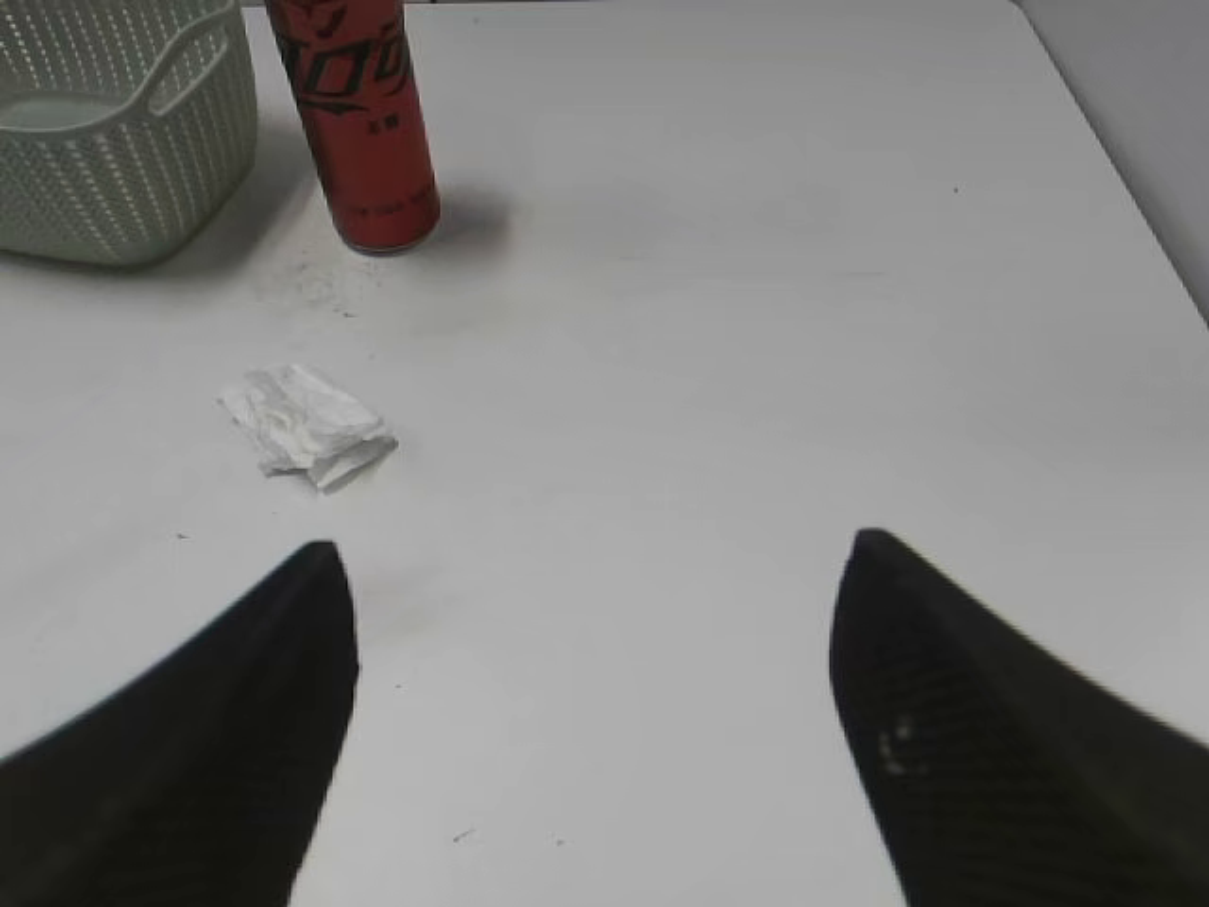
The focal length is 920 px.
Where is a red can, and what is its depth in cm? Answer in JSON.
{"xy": [356, 118], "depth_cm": 40.0}
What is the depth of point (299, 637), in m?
0.100
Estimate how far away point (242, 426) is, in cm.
39.4
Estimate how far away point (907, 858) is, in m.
0.101
